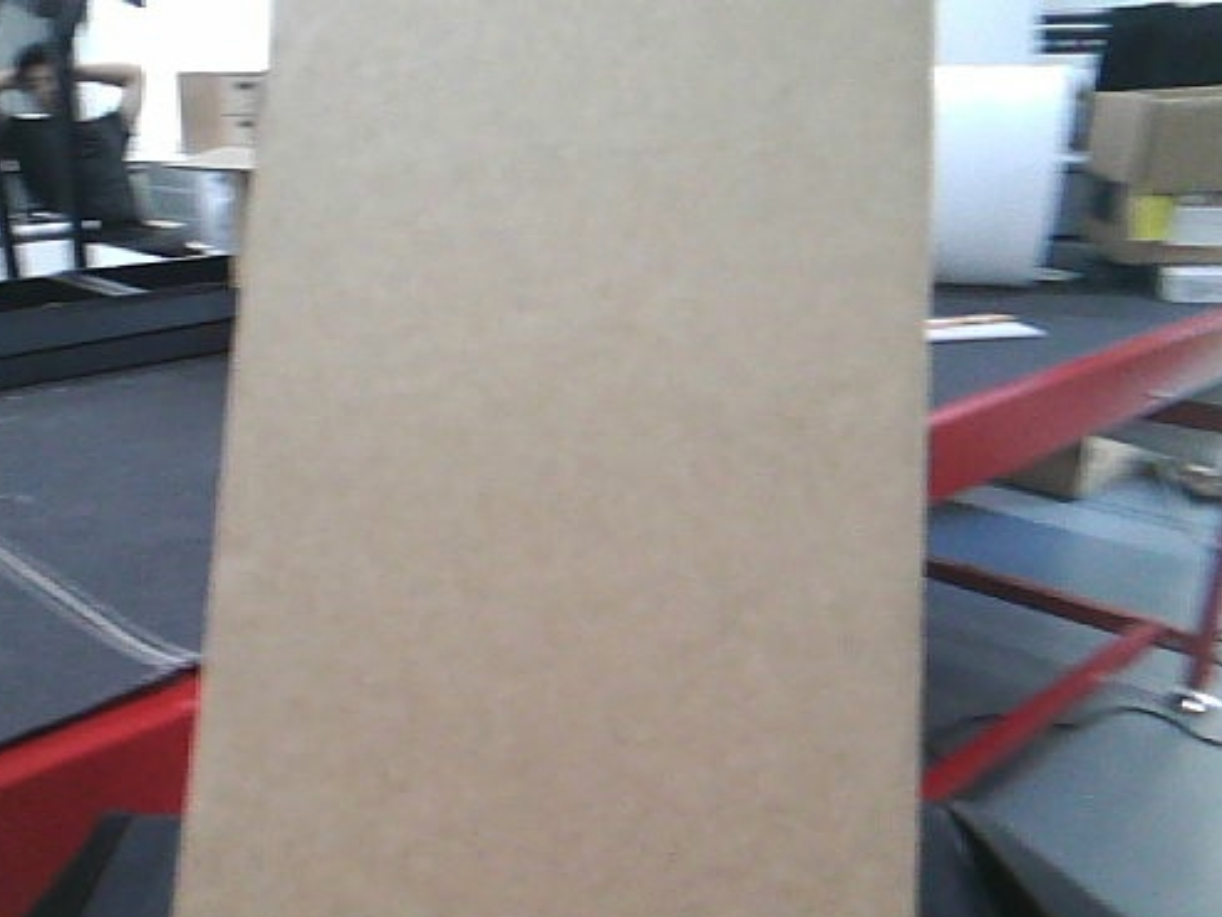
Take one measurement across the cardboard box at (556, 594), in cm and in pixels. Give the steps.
Physical size ≈ 4.9 cm
Edge pixels: (212, 586), (921, 604)
Apparent size = √((921 - 212)² + (604 - 586)²) = 709 px
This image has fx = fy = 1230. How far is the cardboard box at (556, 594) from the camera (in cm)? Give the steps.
Depth = focal length × physical size / apparent size = 1230 × 4.9 / 709 = 8.5 cm
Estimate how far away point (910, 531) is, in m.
0.085
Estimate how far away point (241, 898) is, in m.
0.083
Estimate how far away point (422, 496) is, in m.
0.084
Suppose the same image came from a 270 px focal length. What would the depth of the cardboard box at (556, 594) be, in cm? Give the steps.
Depth = focal length × physical size / apparent size = 270 × 4.9 / 709 = 1.9 cm
